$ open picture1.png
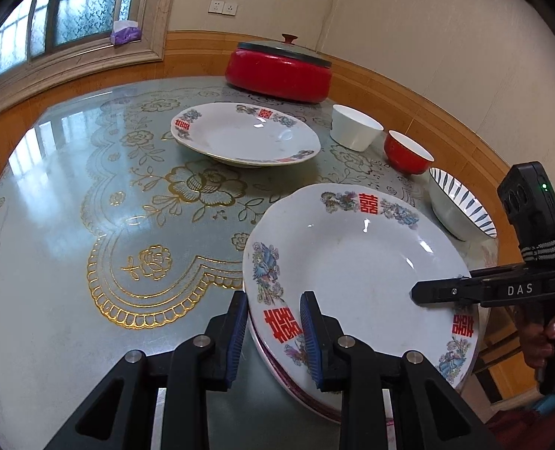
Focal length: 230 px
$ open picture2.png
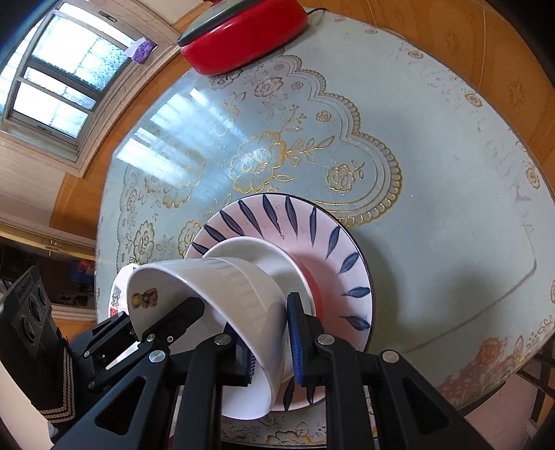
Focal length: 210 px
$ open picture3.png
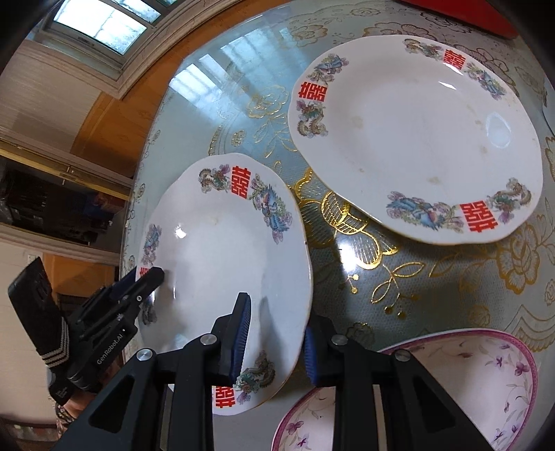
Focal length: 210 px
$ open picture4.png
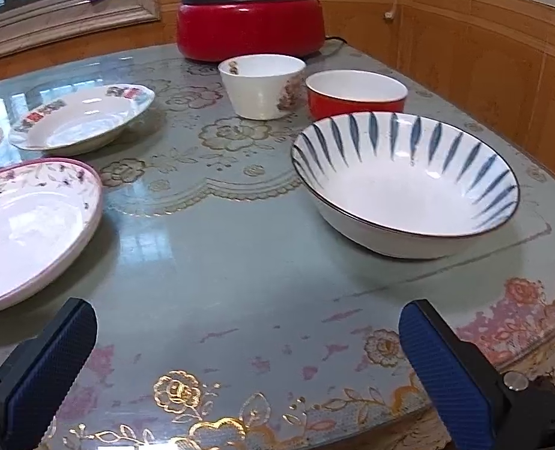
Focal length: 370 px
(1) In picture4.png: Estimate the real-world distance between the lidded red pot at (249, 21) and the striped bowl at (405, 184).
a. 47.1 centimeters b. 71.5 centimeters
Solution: a.
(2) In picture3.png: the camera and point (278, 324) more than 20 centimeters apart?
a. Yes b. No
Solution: b.
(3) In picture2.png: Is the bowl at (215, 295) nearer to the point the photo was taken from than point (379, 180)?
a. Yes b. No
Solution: a.
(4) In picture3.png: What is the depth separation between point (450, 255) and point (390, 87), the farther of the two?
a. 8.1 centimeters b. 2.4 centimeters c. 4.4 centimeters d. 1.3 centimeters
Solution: b.
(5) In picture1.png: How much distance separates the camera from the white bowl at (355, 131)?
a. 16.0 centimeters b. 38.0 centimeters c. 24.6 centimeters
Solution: b.
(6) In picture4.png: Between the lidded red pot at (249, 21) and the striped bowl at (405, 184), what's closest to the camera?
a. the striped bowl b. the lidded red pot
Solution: a.
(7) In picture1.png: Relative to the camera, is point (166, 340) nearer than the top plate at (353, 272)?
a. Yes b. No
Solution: a.
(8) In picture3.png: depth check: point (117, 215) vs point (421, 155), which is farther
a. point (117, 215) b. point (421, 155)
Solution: a.
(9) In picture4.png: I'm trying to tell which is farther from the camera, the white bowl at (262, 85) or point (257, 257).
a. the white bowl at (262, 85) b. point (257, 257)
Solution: a.
